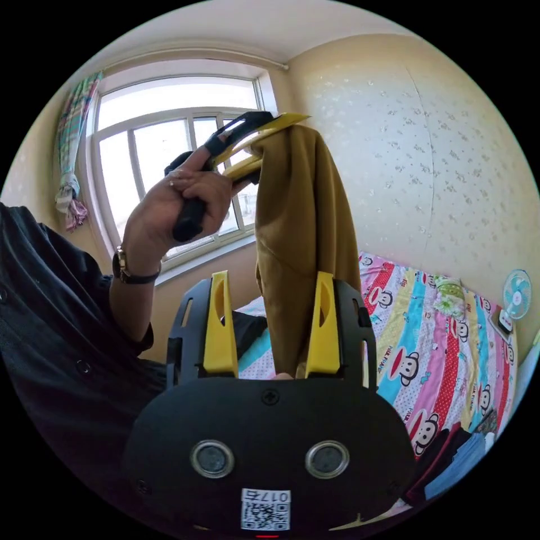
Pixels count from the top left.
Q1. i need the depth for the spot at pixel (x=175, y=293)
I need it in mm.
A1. 1273

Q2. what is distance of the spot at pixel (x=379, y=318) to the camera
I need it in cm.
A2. 81.0

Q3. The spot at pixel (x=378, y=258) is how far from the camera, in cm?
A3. 136.1

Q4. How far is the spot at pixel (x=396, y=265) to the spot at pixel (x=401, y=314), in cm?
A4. 66.6

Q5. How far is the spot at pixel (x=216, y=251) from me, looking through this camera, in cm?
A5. 145.8

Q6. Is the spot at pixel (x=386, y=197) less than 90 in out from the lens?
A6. Yes.

